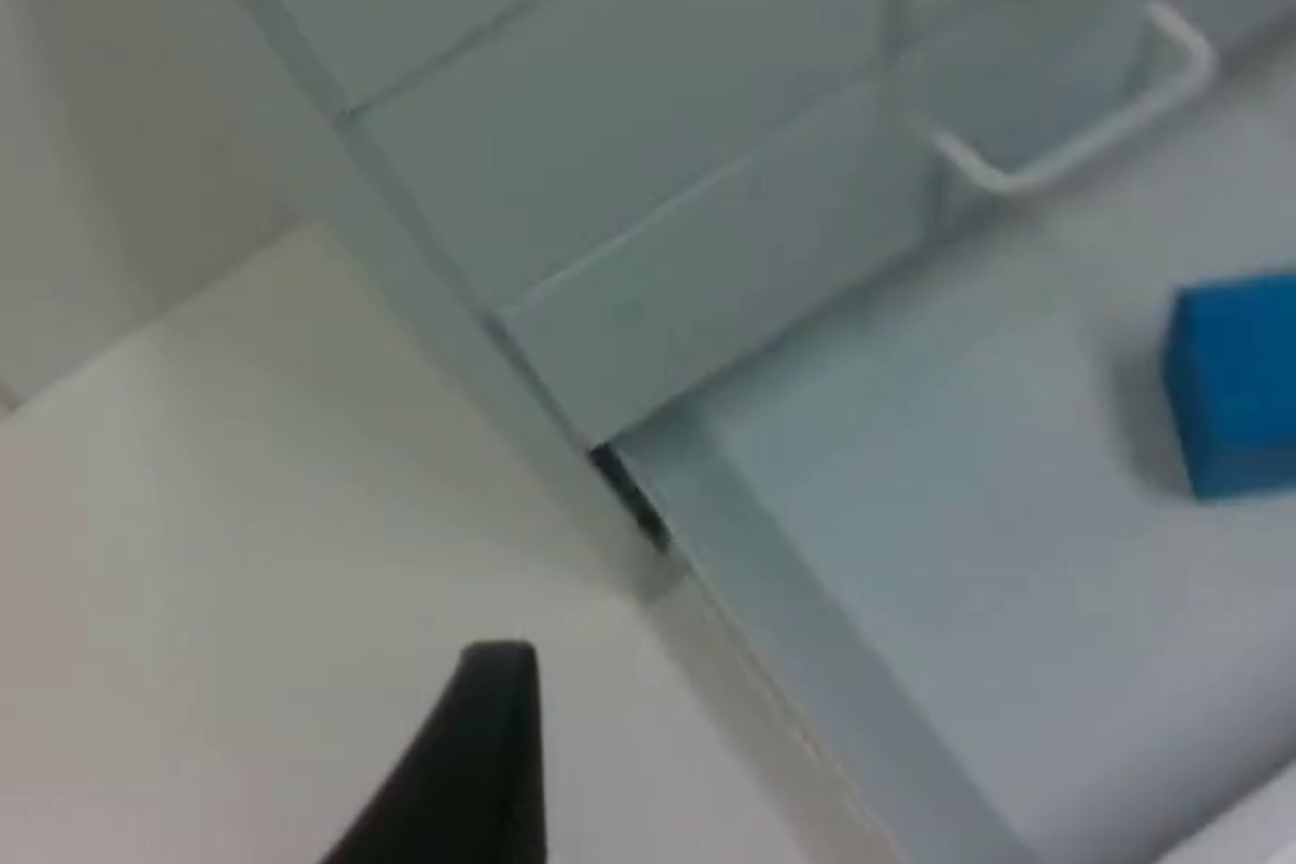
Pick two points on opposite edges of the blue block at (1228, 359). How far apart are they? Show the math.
Actual size ≈ 6.7 cm
Edge pixels: (1228, 279), (1228, 497)
Size in the image = 497 - 279 = 218 px
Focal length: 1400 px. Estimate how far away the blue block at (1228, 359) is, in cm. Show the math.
Depth = focal length * actual size / size in the image = 1400 * 6.7 / 218 = 43.0 cm
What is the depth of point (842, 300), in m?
0.510
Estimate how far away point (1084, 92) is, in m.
0.390
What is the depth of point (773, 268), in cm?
38.3
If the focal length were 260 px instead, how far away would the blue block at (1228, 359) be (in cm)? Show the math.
Depth = focal length * actual size / size in the image = 260 * 6.7 / 218 = 8.0 cm
